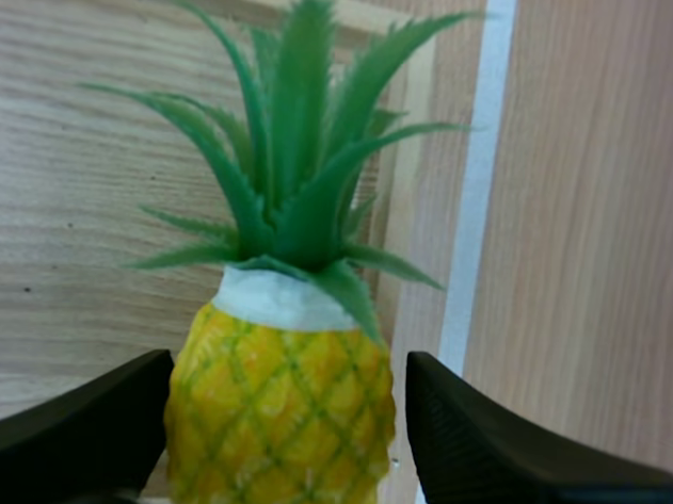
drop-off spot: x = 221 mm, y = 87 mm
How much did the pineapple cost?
Can't tell from the photo.
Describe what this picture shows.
A toy-like yellow pineapple with green leaves sits between two black gripper fingers, above light wooden surfaces with a pale strip running along one side.
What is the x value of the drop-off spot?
The x value of the drop-off spot is 221 mm.
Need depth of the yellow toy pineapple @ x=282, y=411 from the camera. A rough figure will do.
Around 8cm.
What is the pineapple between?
The pineapple is between the two black gripper fingers.
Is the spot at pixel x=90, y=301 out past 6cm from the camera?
Yep.
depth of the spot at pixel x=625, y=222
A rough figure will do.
Around 18cm.
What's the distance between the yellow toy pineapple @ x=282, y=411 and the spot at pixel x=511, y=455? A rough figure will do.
Around 4cm.
